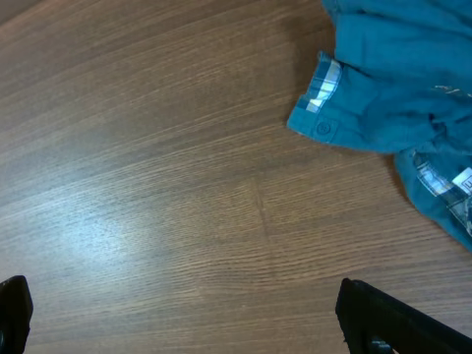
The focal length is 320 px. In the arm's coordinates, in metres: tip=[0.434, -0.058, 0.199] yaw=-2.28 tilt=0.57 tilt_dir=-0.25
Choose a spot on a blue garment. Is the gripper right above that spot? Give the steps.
Blue garment: at (407, 98)
Where the gripper would land: (254, 231)
Gap right in the picture ≈ 0.119 m
Gap up in the picture ≈ 0.106 m
Picture right, in the arm's axes = (cos(yaw), sin(yaw)) = (cos(-2.28), sin(-2.28)) = (-0.651, -0.759)
Picture up, in the arm's axes = (-sin(yaw), cos(yaw)) = (0.759, -0.651)
Move = gap right * picture right + gap up * picture up = 0.119 * (-0.651, -0.759) + 0.106 * (0.759, -0.651) = (0.003, -0.159) m
New position = tip + move = (0.434, -0.058) + (0.003, -0.159) = (0.437, -0.217) m
Length of the move = sqrt(0.003^2 + (-0.159)^2) = 0.159 m
Lined up (within 0.02 m)? 0.159 >= 0.02, so no
